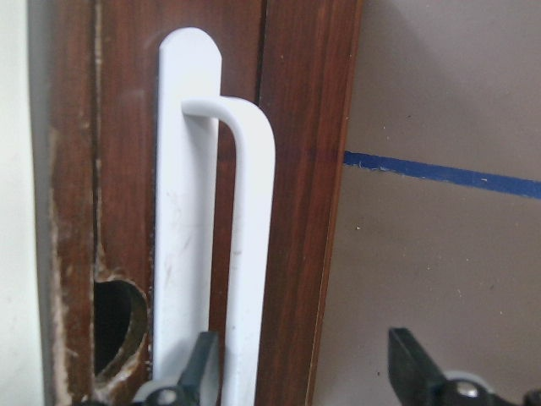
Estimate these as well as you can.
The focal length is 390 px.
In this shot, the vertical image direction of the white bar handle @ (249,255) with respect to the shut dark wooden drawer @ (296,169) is down.
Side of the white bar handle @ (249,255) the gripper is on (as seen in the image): right
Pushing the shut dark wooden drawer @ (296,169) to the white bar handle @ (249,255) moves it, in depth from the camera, closer
